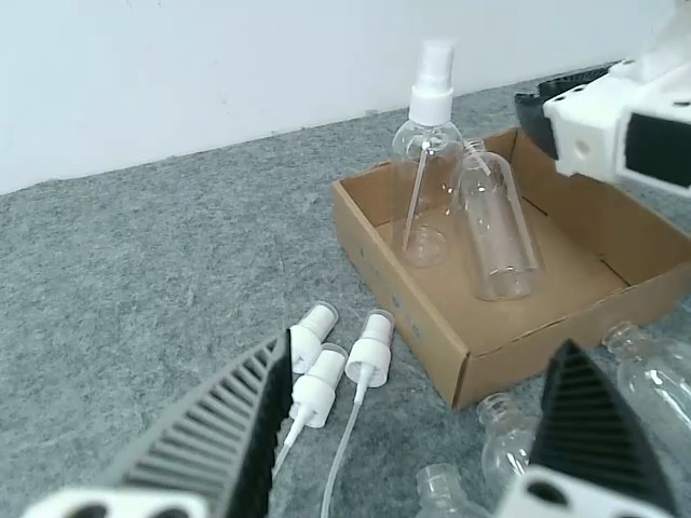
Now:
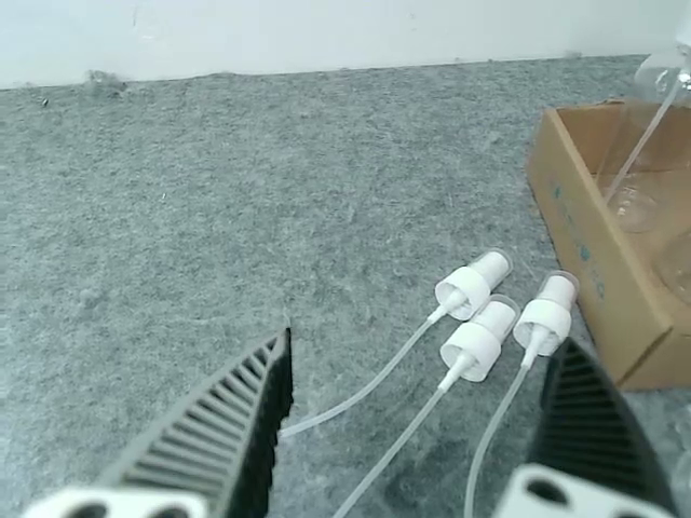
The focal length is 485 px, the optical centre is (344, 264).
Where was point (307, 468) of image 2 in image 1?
out of view
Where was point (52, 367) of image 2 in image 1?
out of view
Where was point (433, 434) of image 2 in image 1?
[288, 488]
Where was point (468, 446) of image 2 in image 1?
[319, 489]
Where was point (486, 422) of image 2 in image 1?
[332, 462]
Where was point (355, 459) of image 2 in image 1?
out of view
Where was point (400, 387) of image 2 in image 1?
hidden
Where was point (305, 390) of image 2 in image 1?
hidden
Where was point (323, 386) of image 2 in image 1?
hidden
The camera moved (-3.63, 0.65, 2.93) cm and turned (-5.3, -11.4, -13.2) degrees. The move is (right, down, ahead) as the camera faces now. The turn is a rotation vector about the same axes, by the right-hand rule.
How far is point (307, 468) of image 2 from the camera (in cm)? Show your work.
Same point in image 1: out of view, so can't triangulate
Estimated depth ≈ 18.8 cm
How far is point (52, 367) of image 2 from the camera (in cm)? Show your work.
Same point in image 1: out of view, so can't triangulate
Estimated depth ≈ 23.0 cm
